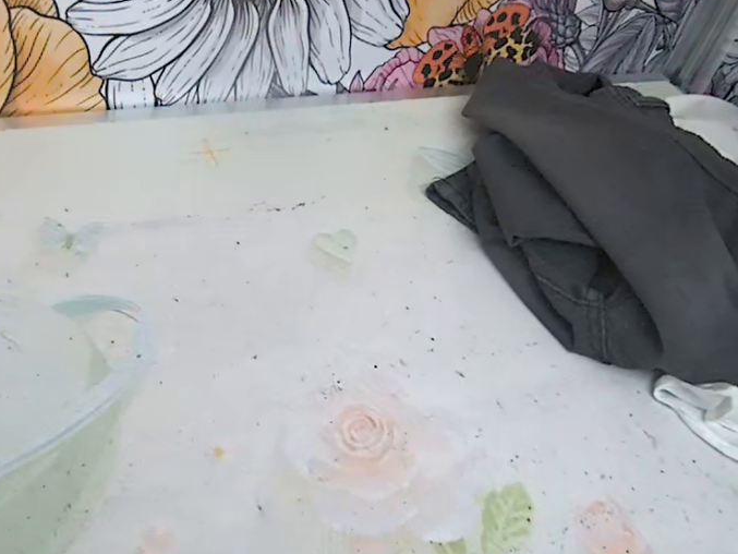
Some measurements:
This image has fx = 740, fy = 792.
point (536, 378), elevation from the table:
0 cm.
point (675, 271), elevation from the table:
6 cm.
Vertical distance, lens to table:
36 cm.
